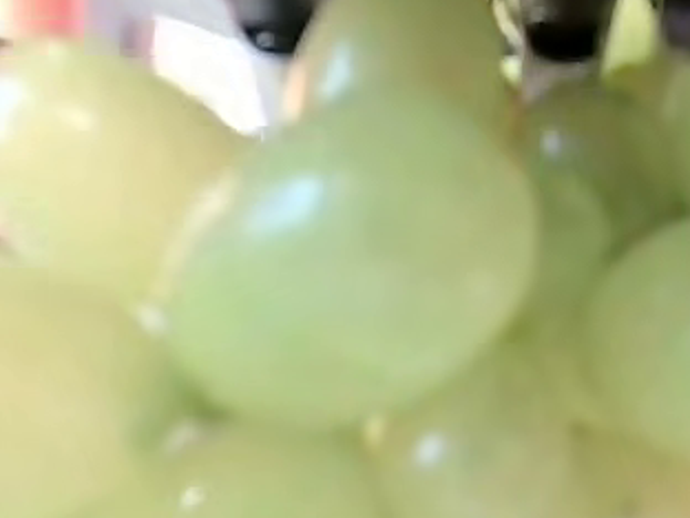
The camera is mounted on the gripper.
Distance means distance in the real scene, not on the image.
Q: Tell me how far it is between the point at (286, 18) and the point at (383, 463).
A: Approx. 2.0 inches.
Q: Compute the depth of the point at (286, 18) in camera coordinates.
A: Approx. 3.4 inches.
Q: Where along the depth axis is the point at (286, 508), counting from the camera?
A: Approx. 2.4 inches.
Q: In this picture, how far from the camera is the point at (383, 463)?
A: Approx. 2.7 inches.
Q: Please give distance of the point at (341, 406) from the point at (3, 291).
A: Approx. 1.1 inches.
Q: Estimate, in the real 3D scene, the distance from the point at (286, 508) to the point at (494, 377).
A: Approx. 1.0 inches.
